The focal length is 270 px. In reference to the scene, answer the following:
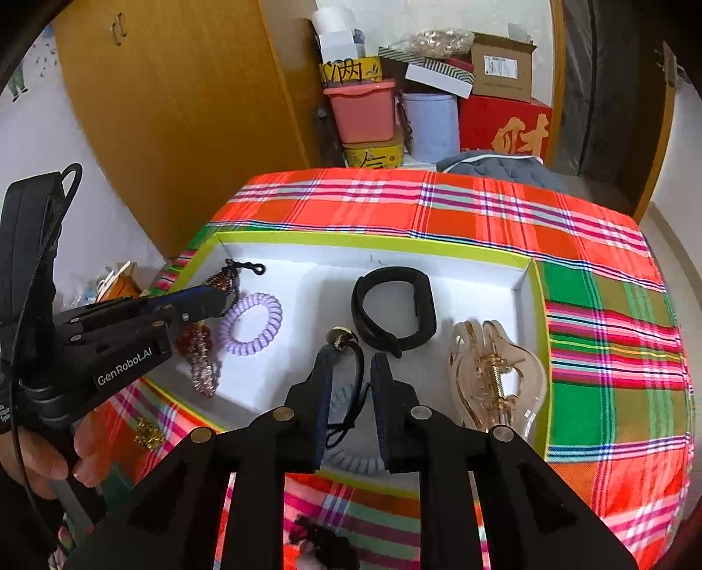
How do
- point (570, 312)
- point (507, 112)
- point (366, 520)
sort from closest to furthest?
1. point (366, 520)
2. point (570, 312)
3. point (507, 112)

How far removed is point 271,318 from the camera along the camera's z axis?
0.649 ft

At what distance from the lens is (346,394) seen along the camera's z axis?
0.152 m

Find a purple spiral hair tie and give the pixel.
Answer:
(250, 325)

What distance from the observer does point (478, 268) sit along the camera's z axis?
0.582 ft

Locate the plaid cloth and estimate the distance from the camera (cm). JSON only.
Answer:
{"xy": [483, 211], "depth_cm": 24.0}

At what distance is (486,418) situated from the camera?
0.095 meters

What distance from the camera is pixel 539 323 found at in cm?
13.3

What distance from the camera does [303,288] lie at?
0.699 ft

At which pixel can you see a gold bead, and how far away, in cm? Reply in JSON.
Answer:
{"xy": [340, 339], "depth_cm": 16.3}

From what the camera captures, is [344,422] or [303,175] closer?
[344,422]

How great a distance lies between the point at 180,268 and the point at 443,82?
0.860 meters

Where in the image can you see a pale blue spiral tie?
[351, 463]

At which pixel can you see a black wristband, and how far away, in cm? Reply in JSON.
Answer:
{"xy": [393, 307], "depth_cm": 18.8}

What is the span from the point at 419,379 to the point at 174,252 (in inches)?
46.79

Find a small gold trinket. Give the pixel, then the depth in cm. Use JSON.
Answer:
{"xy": [149, 434], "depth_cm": 15.1}

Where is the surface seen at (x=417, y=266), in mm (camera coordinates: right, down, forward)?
(50, -20, 194)

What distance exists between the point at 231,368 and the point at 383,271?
13.2cm

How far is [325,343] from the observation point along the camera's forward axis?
0.180 m

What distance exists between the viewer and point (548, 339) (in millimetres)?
118

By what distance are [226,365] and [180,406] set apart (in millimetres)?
53

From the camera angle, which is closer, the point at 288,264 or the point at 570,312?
the point at 570,312

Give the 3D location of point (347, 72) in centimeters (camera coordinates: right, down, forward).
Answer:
(-0.5, -67.7, 61.5)
